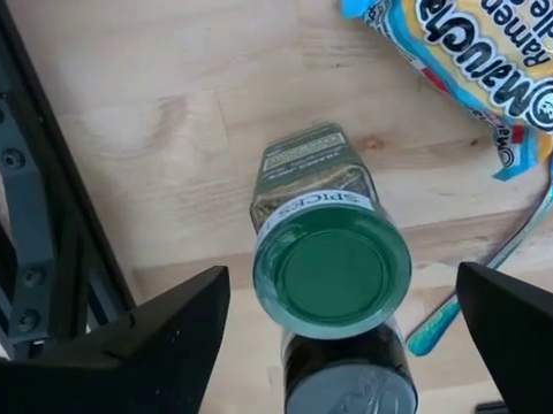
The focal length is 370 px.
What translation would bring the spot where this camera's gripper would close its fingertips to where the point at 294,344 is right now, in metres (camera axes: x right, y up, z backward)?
(-0.013, -0.028, -0.021)

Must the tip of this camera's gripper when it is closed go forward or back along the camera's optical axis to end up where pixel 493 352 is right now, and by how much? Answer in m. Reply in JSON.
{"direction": "back", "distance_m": 0.023}

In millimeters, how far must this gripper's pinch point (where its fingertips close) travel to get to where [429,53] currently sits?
98

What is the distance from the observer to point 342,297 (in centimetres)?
10.6

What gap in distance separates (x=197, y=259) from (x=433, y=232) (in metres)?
0.141

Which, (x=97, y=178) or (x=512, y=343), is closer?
(x=512, y=343)

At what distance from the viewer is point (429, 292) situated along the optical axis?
8.95 inches

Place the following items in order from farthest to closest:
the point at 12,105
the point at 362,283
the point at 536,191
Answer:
the point at 536,191, the point at 12,105, the point at 362,283

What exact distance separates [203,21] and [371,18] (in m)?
0.078

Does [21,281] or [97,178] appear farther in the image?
[97,178]

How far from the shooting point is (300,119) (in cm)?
19.1

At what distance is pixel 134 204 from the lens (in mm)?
216

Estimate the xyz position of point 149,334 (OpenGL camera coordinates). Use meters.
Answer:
(-0.022, -0.023, -0.067)

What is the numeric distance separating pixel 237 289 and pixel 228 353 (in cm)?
5.5

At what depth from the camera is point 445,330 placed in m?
0.238

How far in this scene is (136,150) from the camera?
0.204 meters

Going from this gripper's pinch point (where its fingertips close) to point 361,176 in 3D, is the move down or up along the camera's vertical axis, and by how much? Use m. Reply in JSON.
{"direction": "up", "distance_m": 0.030}

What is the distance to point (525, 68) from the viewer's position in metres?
0.135

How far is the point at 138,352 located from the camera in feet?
0.206

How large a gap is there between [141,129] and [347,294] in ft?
0.478

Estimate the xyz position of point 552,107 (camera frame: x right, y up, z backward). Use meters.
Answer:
(0.112, 0.041, -0.142)

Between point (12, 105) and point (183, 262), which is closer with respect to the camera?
point (12, 105)

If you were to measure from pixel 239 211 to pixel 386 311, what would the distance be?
0.123m

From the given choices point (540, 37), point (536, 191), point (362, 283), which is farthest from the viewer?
point (536, 191)

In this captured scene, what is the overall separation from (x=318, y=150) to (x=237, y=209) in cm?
7.8

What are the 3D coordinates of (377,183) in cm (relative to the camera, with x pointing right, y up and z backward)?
(5.5, 1.3, -20.1)

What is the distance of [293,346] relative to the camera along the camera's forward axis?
12.9 cm
